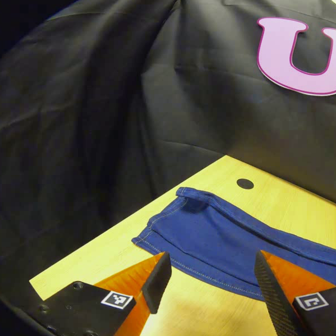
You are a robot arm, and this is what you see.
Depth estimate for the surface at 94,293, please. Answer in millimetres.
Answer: 67
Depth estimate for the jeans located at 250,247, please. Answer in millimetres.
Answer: 288
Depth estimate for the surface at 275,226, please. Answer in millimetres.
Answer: 346
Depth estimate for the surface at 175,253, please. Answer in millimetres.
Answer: 289
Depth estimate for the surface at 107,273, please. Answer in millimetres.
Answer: 253
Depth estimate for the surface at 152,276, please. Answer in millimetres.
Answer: 96
